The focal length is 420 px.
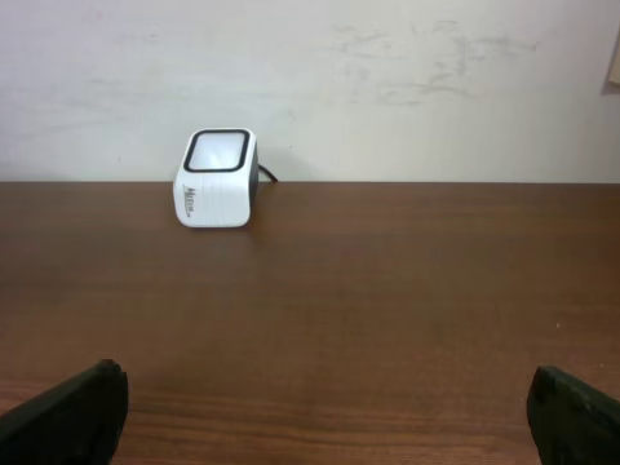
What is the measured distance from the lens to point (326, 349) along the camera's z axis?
334 millimetres

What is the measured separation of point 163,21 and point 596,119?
22.99 inches

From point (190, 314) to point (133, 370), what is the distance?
0.068 metres

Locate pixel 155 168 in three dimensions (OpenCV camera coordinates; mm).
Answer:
(-233, -97, 643)

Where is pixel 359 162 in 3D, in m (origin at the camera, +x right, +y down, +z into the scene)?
(0.073, -0.102, 0.608)

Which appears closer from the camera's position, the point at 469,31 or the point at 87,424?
the point at 87,424

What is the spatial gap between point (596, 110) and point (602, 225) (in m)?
0.166

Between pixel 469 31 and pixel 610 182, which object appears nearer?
pixel 469 31

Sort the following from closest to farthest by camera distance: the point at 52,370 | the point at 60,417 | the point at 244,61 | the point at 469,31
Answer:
the point at 60,417
the point at 52,370
the point at 469,31
the point at 244,61

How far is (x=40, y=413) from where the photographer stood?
0.070 m

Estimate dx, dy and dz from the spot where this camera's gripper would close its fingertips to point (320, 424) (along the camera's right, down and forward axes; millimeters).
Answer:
(4, 92, 181)

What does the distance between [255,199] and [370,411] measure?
0.364 meters

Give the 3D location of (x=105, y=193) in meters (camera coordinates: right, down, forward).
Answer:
(-0.298, -0.058, 0.622)

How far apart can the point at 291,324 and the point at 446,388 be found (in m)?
0.134

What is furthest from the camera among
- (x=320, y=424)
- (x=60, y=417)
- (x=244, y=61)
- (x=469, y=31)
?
(x=244, y=61)

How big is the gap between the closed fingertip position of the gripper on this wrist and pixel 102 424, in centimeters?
4.7

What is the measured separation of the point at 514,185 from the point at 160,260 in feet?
1.590

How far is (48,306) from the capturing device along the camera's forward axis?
39.7cm

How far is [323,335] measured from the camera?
13.66 inches

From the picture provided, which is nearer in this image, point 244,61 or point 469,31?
point 469,31

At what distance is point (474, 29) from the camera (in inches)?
19.94

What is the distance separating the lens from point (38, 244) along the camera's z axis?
1.641ft

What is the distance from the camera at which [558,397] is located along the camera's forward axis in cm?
8.1

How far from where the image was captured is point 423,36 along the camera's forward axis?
51.7 cm

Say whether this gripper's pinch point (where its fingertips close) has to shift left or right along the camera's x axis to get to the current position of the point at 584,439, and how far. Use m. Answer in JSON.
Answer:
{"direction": "right", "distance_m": 0.046}

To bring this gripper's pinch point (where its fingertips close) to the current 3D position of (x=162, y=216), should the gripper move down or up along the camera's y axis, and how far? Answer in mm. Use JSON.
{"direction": "up", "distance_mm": 56}

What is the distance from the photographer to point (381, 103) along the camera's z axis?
56.4 cm
